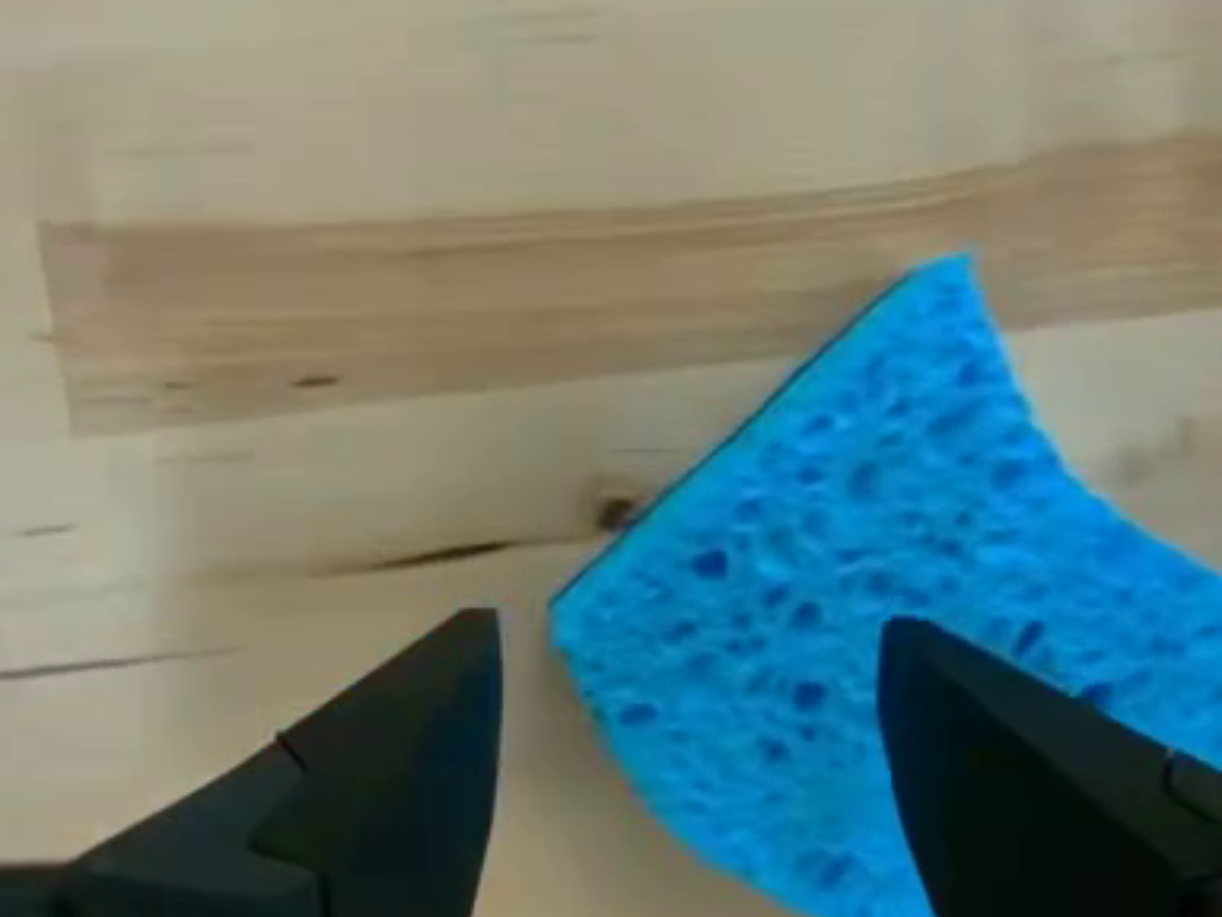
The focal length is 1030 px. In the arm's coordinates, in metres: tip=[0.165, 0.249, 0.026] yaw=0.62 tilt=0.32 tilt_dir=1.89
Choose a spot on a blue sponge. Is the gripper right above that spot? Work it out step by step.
Blue sponge: pixel (889, 501)
Spot straight below the gripper: (699, 652)
Error right in the picture ≈ 0.021 m
Error up in the picture ≈ 0.017 m
Picture right, in the arm's axes = (cos(yaw), sin(yaw)) = (cos(0.62), sin(0.62)) = (0.814, 0.581)
Picture up, in the arm's axes = (-sin(yaw), cos(yaw)) = (-0.581, 0.814)
Move = error right · picture right + error up · picture up = 0.021 · (0.814, 0.581) + 0.017 · (-0.581, 0.814) = (0.007, 0.026) m
Goal = tip + move = (0.165, 0.249) + (0.007, 0.026) = (0.172, 0.275) m
Length of the move = √(0.007² + 0.026²) = 0.027 m
Lined up (within 0.02 m)? 0.027 ≥ 0.02, so no
